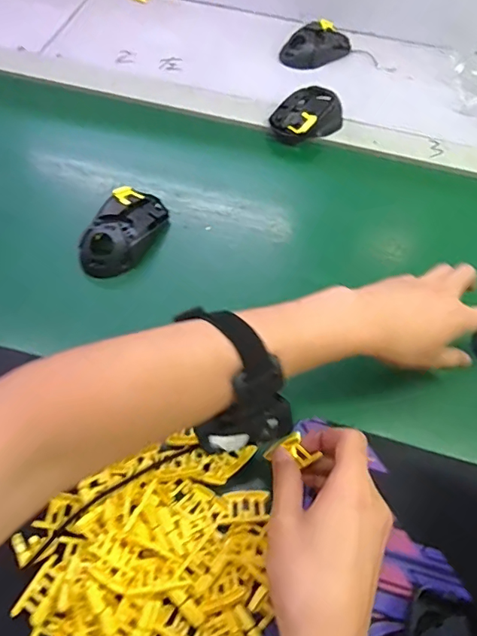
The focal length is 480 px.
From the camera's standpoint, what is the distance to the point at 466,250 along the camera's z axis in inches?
28.22

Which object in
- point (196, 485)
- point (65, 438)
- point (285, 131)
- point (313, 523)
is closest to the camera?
point (65, 438)

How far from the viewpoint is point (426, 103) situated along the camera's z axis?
0.737 m

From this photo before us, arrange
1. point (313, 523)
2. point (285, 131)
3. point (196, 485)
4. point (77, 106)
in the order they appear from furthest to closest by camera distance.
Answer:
point (77, 106), point (285, 131), point (196, 485), point (313, 523)

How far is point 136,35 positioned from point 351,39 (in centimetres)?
34.7

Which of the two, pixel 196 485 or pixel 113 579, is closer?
pixel 113 579

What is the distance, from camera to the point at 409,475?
41.7 centimetres

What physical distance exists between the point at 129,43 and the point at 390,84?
41.1cm

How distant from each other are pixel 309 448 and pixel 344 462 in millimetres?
50

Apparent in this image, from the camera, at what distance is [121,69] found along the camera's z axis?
0.716m

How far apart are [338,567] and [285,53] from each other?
2.325 ft

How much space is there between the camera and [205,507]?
379 mm

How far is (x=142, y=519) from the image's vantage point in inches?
14.62

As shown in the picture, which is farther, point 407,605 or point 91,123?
point 91,123

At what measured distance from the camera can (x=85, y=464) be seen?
0.264 m

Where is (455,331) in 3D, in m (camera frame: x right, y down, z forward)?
(0.175, 0.011, 0.387)

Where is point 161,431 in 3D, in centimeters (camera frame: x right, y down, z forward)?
(-4.7, 6.9, 29.1)

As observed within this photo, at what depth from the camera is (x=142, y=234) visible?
51.2 cm

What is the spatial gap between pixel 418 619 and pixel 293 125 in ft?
1.802

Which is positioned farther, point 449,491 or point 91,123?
point 91,123

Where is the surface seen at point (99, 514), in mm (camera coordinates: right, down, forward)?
(-107, 151, 368)

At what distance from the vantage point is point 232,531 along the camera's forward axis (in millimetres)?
374

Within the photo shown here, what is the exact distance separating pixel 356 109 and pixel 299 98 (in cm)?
17.7
